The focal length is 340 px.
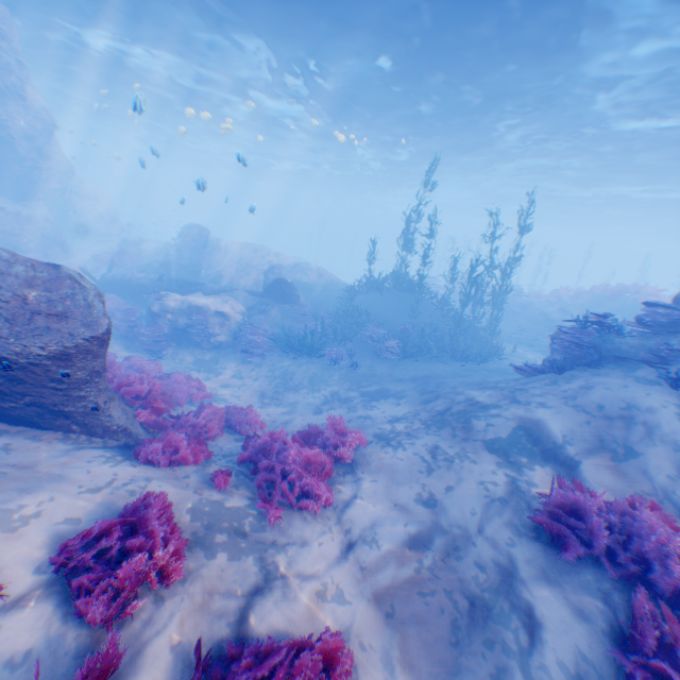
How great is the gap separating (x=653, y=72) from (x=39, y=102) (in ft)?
103

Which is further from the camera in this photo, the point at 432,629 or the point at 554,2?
the point at 554,2

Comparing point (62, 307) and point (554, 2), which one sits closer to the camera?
point (62, 307)

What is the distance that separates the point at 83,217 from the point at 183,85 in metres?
14.8

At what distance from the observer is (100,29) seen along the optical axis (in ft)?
57.3

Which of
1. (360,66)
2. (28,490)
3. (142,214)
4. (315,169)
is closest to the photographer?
(28,490)

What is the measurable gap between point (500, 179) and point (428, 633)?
37.5 metres

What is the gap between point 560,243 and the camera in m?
77.6

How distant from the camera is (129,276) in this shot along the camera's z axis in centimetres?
1795

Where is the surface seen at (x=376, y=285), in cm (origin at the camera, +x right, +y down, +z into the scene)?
(203, -303, 1880)

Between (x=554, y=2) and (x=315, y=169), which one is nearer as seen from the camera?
(x=554, y=2)

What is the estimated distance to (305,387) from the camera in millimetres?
12922

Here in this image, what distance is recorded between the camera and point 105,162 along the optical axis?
51719mm

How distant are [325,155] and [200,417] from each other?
34148 millimetres

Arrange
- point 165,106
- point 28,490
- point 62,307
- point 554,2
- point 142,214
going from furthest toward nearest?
point 142,214 → point 165,106 → point 554,2 → point 62,307 → point 28,490

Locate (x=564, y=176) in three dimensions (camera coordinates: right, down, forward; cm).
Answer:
(1919, -1393, 2903)

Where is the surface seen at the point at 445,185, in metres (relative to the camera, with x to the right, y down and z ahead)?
(12.18, -17.82, 39.19)

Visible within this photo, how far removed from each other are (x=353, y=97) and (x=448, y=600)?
24167mm

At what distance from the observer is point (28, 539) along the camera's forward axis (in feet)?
10.8

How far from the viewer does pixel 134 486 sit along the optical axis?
183 inches

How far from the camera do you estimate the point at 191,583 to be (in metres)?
3.69

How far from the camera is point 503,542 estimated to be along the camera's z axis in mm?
4773

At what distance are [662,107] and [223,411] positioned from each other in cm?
2374
